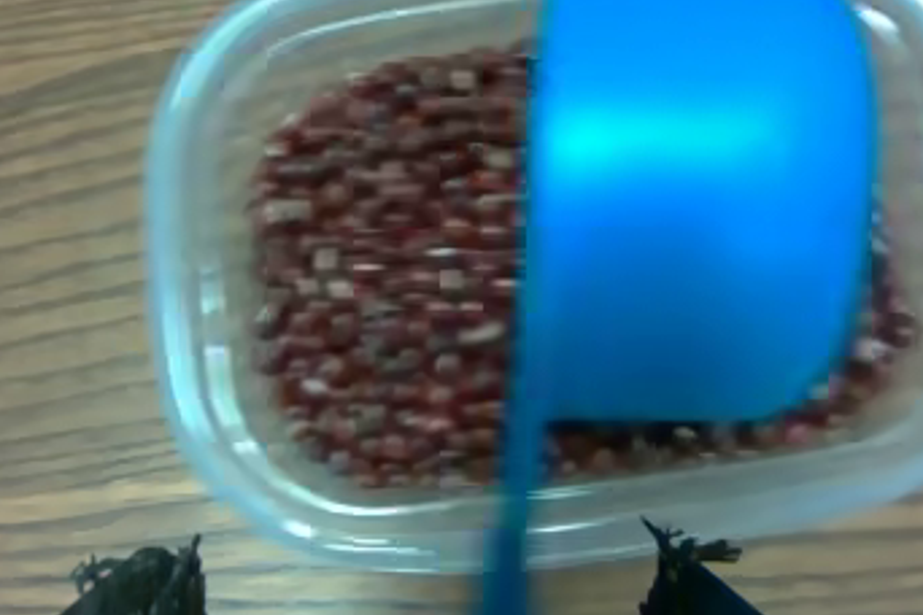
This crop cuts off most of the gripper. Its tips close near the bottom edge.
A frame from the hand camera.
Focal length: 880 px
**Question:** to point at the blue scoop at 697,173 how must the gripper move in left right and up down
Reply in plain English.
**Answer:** 3.7 cm right and 3.3 cm up to line up with the blue scoop at 697,173.

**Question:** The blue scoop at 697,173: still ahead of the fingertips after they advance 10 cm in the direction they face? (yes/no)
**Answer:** no

